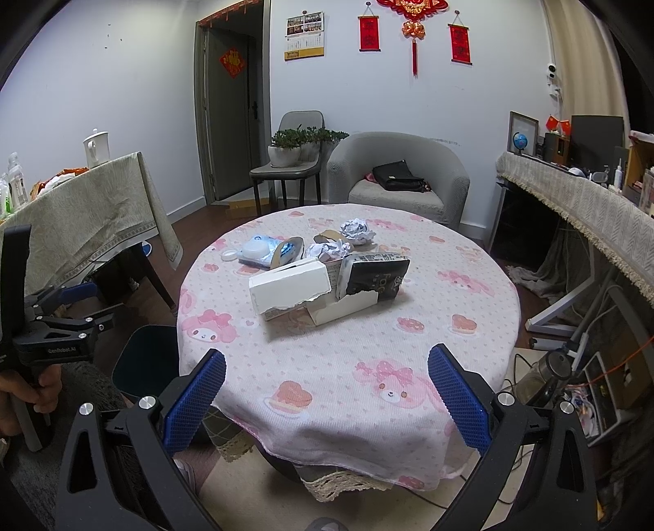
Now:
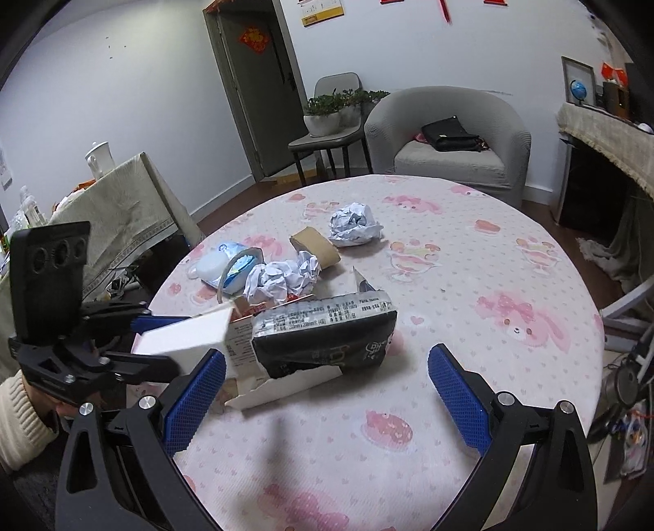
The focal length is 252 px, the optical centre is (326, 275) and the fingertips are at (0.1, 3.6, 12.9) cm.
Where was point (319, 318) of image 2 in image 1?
[380, 258]
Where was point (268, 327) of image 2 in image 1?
[358, 259]
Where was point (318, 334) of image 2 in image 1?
[379, 266]
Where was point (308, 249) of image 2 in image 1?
[339, 239]
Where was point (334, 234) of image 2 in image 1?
[347, 235]
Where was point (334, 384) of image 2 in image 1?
[371, 309]
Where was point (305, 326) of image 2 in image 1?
[375, 260]
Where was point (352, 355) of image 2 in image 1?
[389, 282]
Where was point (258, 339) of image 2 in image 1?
[355, 264]
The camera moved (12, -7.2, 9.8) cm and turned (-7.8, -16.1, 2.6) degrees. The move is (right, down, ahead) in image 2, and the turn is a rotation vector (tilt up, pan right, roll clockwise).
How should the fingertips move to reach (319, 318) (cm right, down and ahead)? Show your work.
Same point in image 1: (380, 258)
Lens distortion: small
Corrected for the turn = (380, 258) rotated by (7.8, 16.1, -2.6) degrees = (461, 214)
Disparity in x = 461 - 319 = 142 px
Pixels from centre = 461 - 326 = 135 px
Depth = (focal length * move right - pixels from centre * move ahead) / disparity = (252 * 12 - 135 * 9.8) / 142 = (3024 - 1323) / 142 = 1701 / 142 = 12.0 cm
Right of the camera = (x - centre x) * depth / focal length = (319 - 326) * 12.0 / 252 = -0.3 cm
Down from the camera = (y - centre y) * depth / focal length = (318 - 275) * 12.0 / 252 = 2.0 cm
From the fingertips = (right, down, depth) - fingertips = (-0.3, 2.0, 12.0) - (0.1, 3.6, 12.9) = (-0.4, -1.6, -0.9) cm
Between the fingers? maybe
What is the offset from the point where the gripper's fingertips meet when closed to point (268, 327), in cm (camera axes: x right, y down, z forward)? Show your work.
Same point in image 1: (358, 259)
Lens distortion: small
Corrected for the turn = (358, 259) rotated by (7.8, 16.1, -2.6) degrees = (435, 218)
Disparity in x = 435 - 268 = 167 px
Pixels from centre = 435 - 326 = 109 px
Depth = (focal length * move right - pixels from centre * move ahead) / disparity = (252 * 12 - 109 * 9.8) / 167 = (3024 - 1068.2) / 167 = 1955.8 / 167 = 11.7 cm
Right of the camera = (x - centre x) * depth / focal length = (268 - 326) * 11.7 / 252 = -2.7 cm
Down from the camera = (y - centre y) * depth / focal length = (327 - 275) * 11.7 / 252 = 2.4 cm
From the fingertips = (right, down, depth) - fingertips = (-2.7, 2.4, 11.7) - (0.1, 3.6, 12.9) = (-2.8, -1.2, -1.2) cm
Between the fingers? maybe
